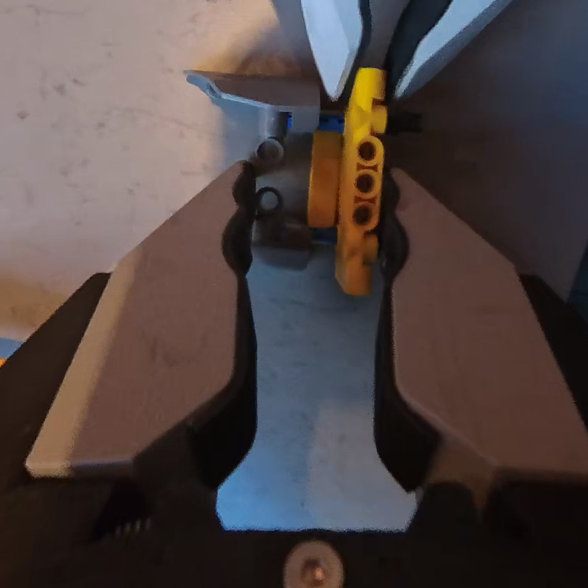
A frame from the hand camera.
[INFO] depth reading for the point at x=494, y=481: 6.6 cm
[INFO] distance from camera to the point at x=132, y=21: 14.0 cm
[INFO] depth to the point at x=5, y=16: 14.0 cm
[INFO] dist the point at x=132, y=21 to the point at x=25, y=374: 11.0 cm
